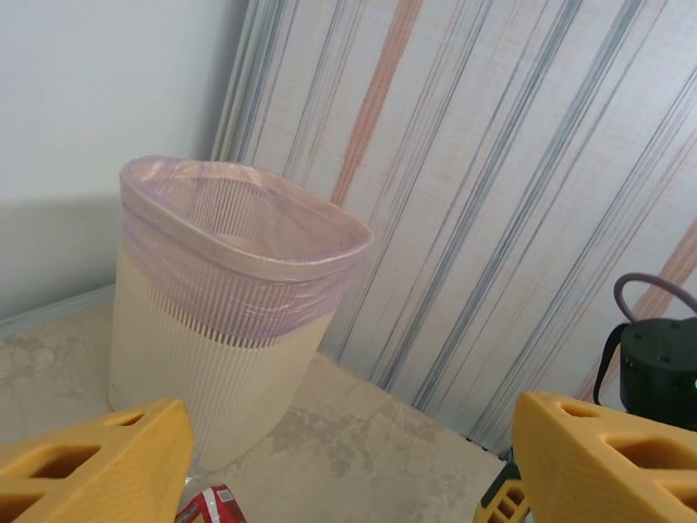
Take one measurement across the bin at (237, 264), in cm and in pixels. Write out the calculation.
Actual size: about 24.7 cm
Edges: (119, 259), (311, 357)
Size in pixels = sqrt((311 - 119)^2 + (357 - 259)^2) = 216 px
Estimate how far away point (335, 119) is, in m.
0.752
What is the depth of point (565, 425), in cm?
7.3
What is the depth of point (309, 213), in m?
0.589
